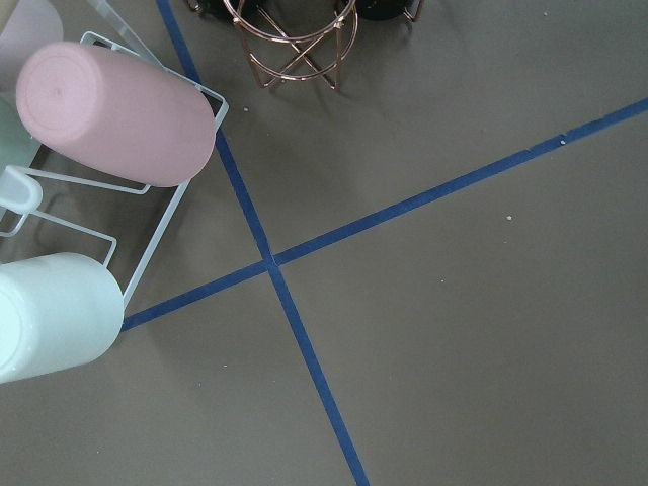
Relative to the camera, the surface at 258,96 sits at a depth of 39.6 cm.
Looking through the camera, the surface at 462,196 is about 39.0 cm away.
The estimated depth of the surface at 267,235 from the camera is 39.1 cm.
